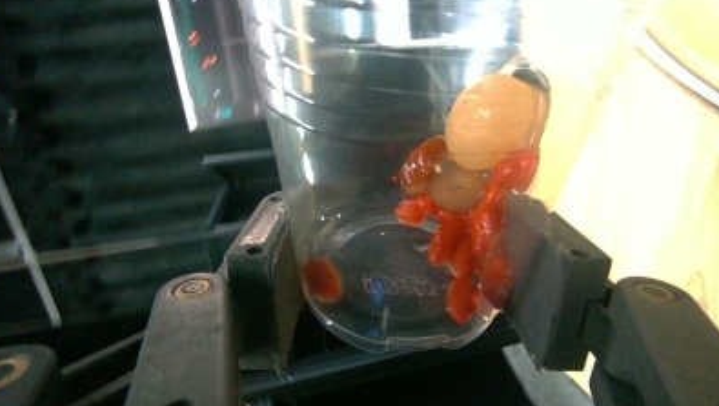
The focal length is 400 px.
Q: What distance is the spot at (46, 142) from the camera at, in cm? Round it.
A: 175 cm.
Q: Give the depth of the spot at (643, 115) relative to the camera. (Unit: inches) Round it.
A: 10 in.
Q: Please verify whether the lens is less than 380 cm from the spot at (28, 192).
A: Yes.
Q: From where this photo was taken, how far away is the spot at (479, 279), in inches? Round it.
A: 3 in.
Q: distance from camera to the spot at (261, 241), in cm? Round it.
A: 8 cm.
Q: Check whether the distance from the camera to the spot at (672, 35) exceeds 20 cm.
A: No.
